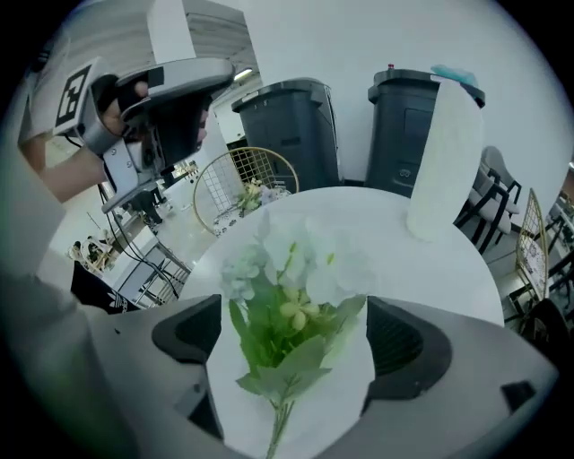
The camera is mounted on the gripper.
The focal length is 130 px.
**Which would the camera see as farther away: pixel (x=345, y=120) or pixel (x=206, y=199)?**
Pixel (x=206, y=199) is further away.

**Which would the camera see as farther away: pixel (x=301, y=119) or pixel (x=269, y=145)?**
Pixel (x=269, y=145) is further away.

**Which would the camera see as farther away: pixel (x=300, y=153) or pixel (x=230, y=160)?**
Pixel (x=230, y=160) is further away.

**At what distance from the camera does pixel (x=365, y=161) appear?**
About 47.9 in.

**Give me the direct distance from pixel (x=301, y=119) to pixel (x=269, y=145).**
Roughly 10.0 in in a straight line.

